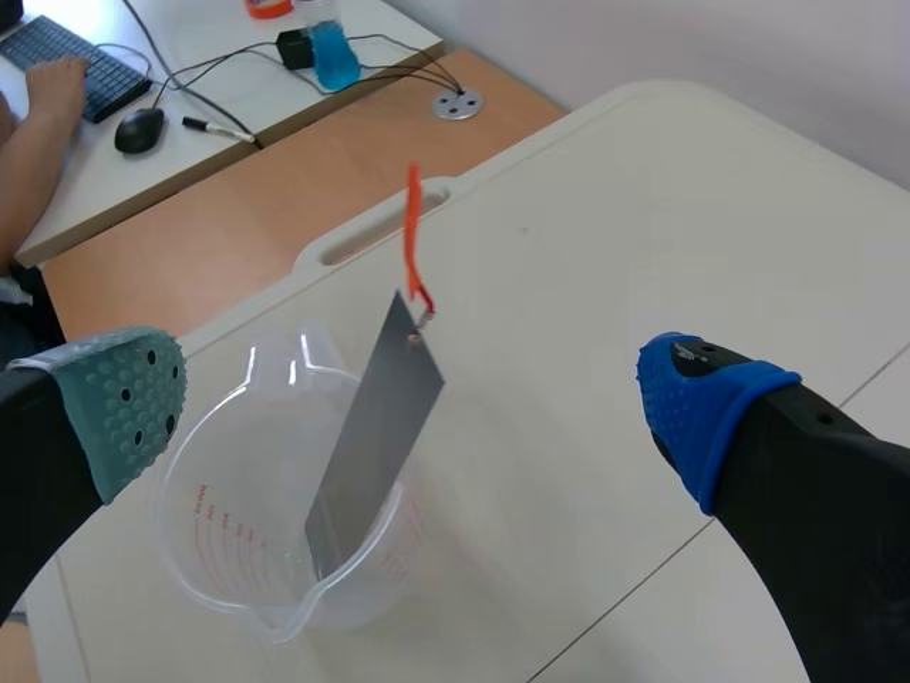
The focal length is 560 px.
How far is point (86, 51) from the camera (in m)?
0.98
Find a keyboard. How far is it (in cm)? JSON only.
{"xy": [115, 84], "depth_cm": 90.4}
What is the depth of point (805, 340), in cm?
30.6
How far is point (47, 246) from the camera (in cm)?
74.0
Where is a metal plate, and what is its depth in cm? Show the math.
Pixel: (457, 107)
Opposite edges: (432, 106), (482, 103)
Size in pixels = sqrt((482 - 432)^2 + (106 - 103)^2) = 50 px
Physical size ≈ 7.4 cm
Distance = focal length * physical size / size in pixels = 560 * 7.4 / 50 = 82.9 cm
